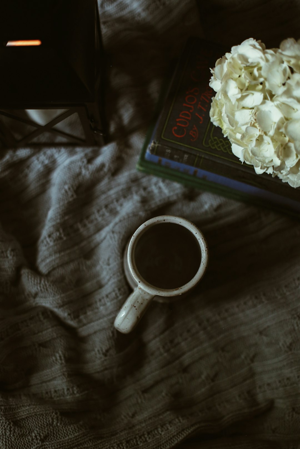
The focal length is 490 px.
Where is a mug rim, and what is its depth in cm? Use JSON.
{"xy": [184, 286], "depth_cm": 48.8}
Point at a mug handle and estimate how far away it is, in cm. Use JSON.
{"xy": [132, 310], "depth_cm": 48.9}
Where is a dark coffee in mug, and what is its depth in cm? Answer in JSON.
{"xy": [167, 255], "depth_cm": 56.1}
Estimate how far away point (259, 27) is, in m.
0.60
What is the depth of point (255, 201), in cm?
59.8
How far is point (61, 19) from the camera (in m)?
0.45
